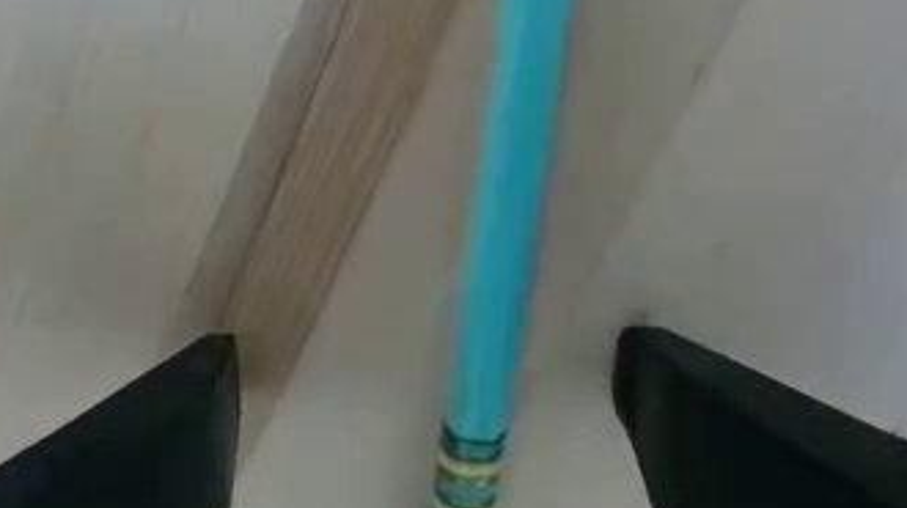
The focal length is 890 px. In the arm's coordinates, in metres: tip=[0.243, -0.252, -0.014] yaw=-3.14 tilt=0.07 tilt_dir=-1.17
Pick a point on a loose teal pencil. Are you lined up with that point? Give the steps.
Loose teal pencil: pixel (518, 124)
Spot straight below the gripper: (429, 370)
Offset right in the image ≈ 0.008 m
Offset up in the image ≈ 0.033 m
Image right, in the arm's axes = (cos(yaw), sin(yaw)) = (cos(-3.14), sin(-3.14)) = (-1.000, -0.002)
Image up, in the arm's axes = (-sin(yaw), cos(yaw)) = (0.002, -1.000)
Move = offset right × image right + offset up × image up = 0.008 × (-1.000, -0.002) + 0.033 × (0.002, -1.000) = (-0.008, -0.033) m
Target = tip + move = (0.243, -0.252) + (-0.008, -0.033) = (0.235, -0.285) m
Distance to move = √((-0.008)² + (-0.033)²) = 0.034 m
Lined up (within 0.02 m)? 0.034 ≥ 0.02, so no
